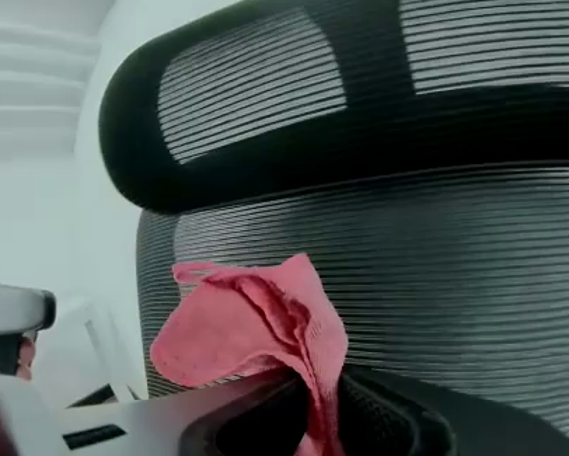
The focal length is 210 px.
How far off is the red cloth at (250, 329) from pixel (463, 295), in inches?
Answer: Around 4.3 in.
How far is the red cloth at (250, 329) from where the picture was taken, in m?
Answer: The depth is 0.101 m.
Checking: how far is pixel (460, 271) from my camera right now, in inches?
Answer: Estimated at 3.2 in.
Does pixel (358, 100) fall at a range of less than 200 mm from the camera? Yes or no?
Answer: yes
